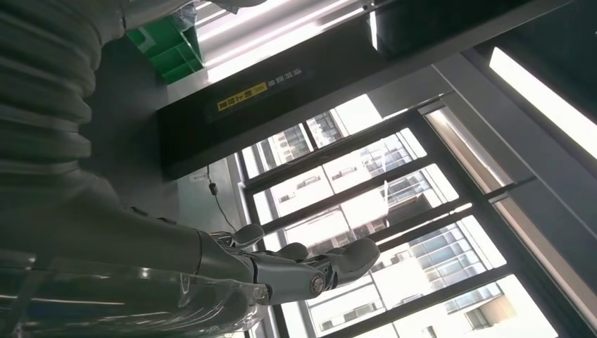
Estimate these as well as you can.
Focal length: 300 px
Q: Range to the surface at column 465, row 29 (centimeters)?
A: ~43.4cm
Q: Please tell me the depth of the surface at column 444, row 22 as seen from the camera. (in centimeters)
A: ~44.7cm
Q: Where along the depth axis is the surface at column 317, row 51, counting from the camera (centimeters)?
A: ~48.8cm
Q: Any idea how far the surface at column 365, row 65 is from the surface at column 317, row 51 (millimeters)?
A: ~86mm
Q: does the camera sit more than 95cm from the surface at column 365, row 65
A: nope
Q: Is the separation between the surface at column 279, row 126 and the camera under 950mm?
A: yep
